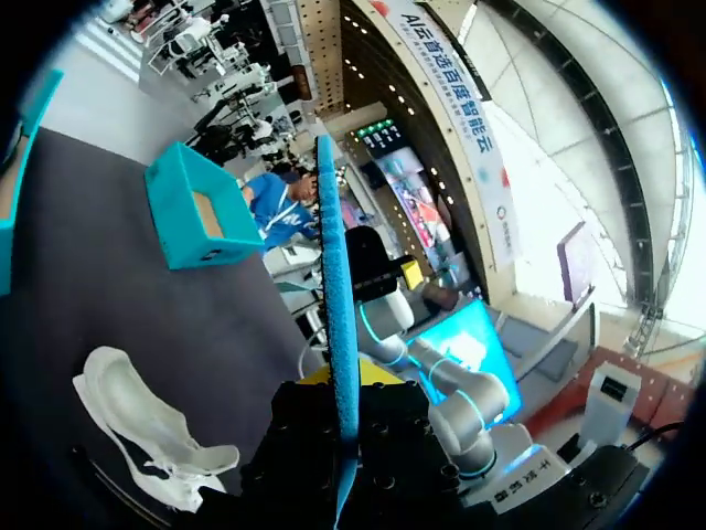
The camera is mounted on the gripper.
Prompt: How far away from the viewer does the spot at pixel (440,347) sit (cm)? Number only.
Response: 147.5

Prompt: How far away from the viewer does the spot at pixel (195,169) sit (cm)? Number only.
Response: 55.0

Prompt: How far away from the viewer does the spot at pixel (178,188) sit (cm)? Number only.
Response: 40.1

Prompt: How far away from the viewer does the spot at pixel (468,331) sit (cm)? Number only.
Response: 146.3

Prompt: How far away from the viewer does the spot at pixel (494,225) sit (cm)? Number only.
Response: 514.6

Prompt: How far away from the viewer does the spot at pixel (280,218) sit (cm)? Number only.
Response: 145.8

